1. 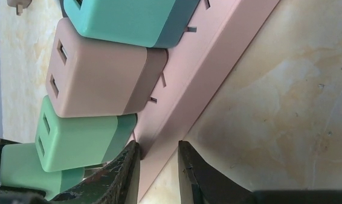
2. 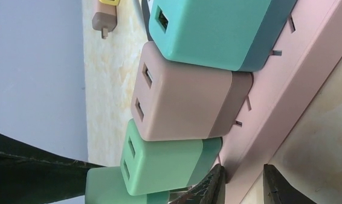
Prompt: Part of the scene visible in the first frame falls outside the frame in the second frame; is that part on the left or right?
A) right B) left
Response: A

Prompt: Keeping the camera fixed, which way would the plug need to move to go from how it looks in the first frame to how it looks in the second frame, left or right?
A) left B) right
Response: B

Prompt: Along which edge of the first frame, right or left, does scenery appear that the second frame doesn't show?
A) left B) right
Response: B

